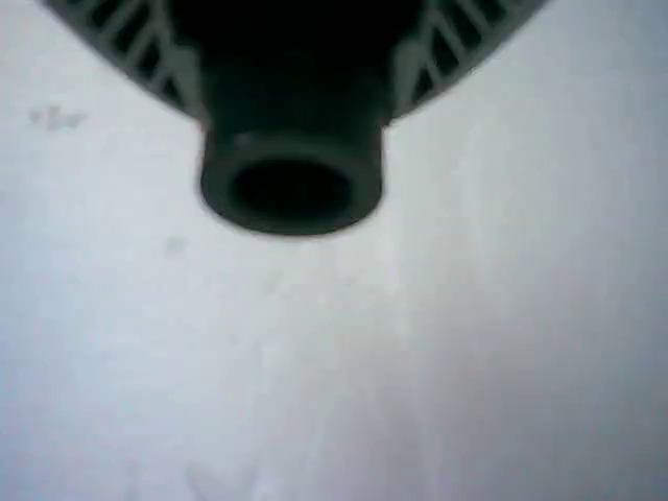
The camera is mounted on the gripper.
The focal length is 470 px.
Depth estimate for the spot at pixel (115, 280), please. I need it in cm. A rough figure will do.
21 cm

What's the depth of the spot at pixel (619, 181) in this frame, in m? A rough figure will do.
0.20 m

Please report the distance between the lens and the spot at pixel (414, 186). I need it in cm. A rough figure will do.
20 cm

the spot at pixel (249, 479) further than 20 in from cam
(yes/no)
No

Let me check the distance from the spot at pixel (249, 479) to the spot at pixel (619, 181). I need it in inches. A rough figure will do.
9 in

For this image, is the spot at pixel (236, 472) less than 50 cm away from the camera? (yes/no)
Yes

